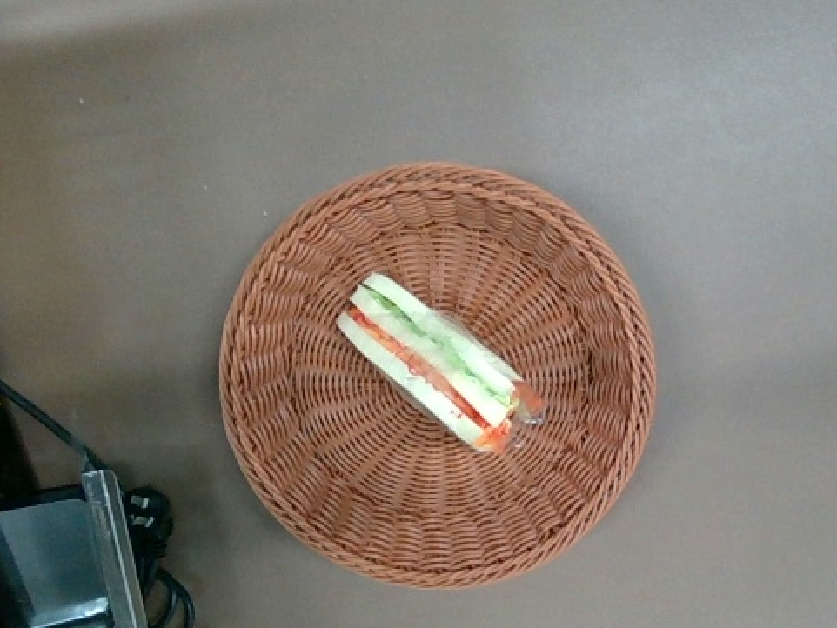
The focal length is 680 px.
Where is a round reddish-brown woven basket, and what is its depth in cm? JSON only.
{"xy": [321, 454], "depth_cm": 50.6}
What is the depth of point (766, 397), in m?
0.52
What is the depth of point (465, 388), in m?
0.39
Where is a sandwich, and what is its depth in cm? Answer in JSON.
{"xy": [437, 362], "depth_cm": 40.2}
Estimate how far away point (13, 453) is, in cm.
49.8
